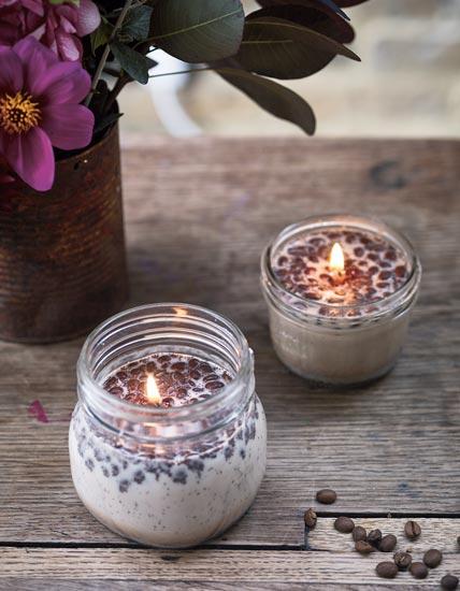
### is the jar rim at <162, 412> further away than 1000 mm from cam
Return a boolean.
false

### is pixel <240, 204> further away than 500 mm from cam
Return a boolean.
true

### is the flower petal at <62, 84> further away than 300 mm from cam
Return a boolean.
true

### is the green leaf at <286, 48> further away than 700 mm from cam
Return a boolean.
true

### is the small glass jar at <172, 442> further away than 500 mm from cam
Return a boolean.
true

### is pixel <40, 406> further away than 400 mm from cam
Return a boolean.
true

